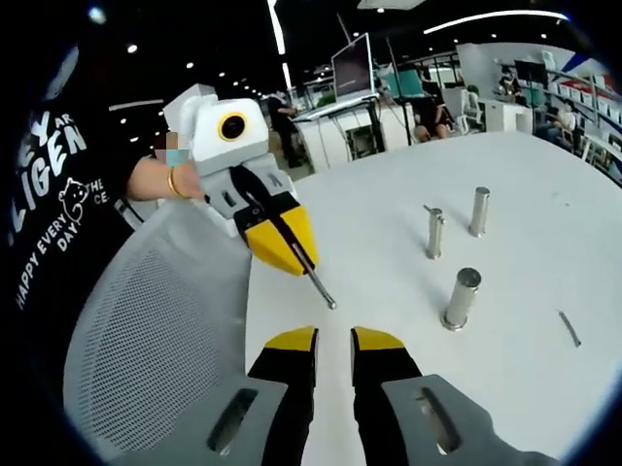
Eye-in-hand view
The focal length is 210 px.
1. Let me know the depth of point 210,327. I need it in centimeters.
21.6cm
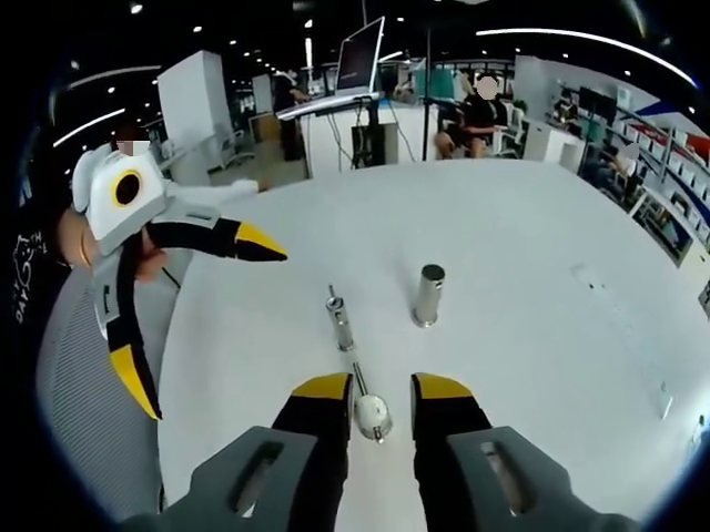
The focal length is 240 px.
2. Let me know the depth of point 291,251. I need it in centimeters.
31.5cm
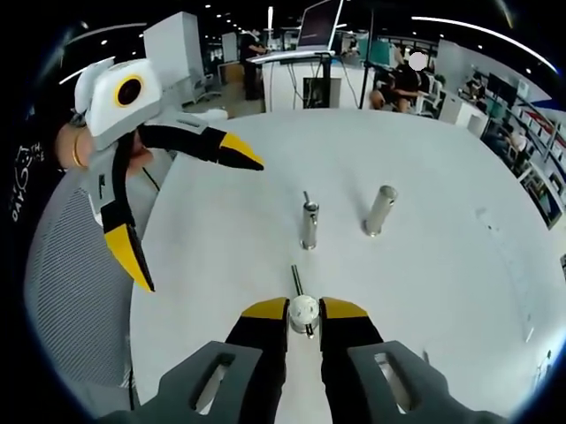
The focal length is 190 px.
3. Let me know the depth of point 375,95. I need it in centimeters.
158.2cm
